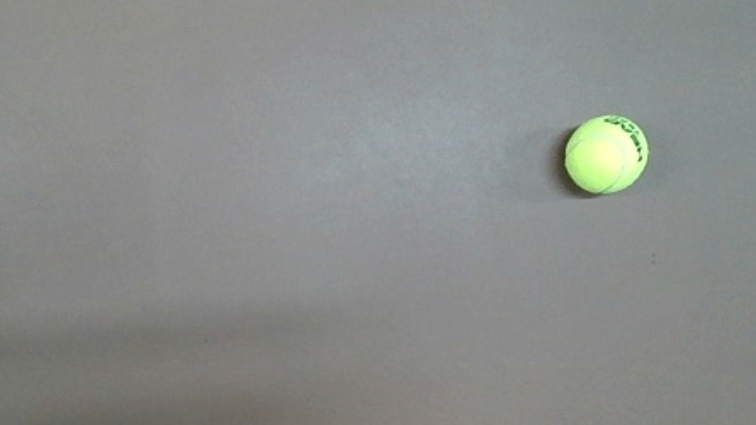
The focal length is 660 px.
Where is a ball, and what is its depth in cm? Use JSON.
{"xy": [609, 147], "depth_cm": 55.3}
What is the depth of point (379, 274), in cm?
62.9
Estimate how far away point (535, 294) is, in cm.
62.9
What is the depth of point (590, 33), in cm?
59.2
